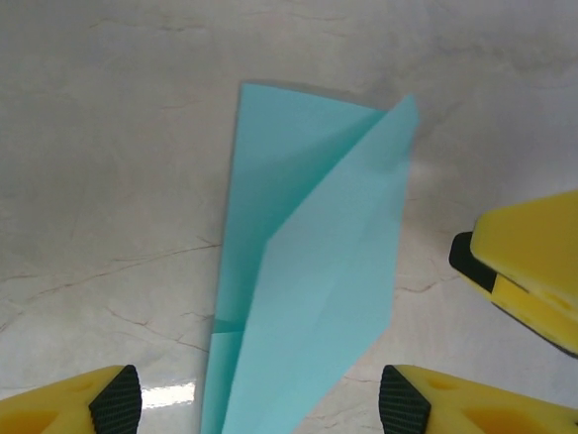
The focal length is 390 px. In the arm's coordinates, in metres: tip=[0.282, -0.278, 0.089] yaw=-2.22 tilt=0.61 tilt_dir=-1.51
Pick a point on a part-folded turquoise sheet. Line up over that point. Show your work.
Part-folded turquoise sheet: at (319, 175)
Going straight down, the gripper lands at: (178, 318)
Offset right in the image ≈ 0.063 m
Offset up in the image ≈ 0.057 m
Image right, in the arm's axes = (cos(yaw), sin(yaw)) = (cos(-2.22), sin(-2.22)) = (-0.605, -0.797)
Image up, in the arm's axes = (-sin(yaw), cos(yaw)) = (0.797, -0.605)
Move = offset right · image right + offset up · image up = 0.063 · (-0.605, -0.797) + 0.057 · (0.797, -0.605) = (0.007, -0.085) m
Target = tip + move = (0.282, -0.278) + (0.007, -0.085) = (0.289, -0.363) m
Length of the move = √(0.007² + (-0.085)²) = 0.085 m
Already lined up (within 0.02 m)? 0.085 ≥ 0.02, so no
